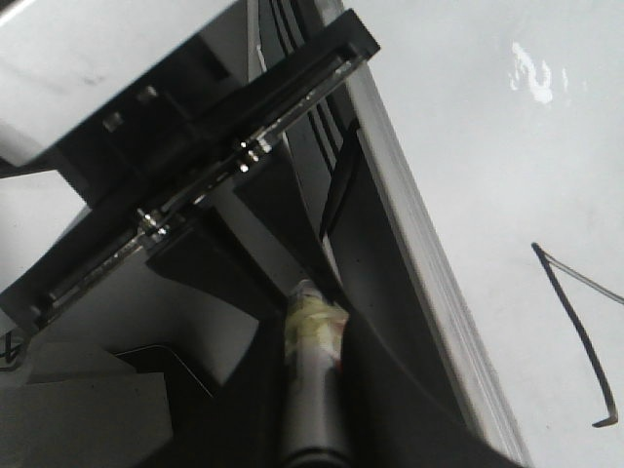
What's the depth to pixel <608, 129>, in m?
0.229 meters.

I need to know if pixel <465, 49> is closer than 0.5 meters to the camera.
Yes.

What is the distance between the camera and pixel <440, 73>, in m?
0.295 meters.

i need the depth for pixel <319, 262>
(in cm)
17.3 centimeters.

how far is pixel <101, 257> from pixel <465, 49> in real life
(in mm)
233 millimeters.

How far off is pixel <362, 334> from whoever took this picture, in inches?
4.0 inches.

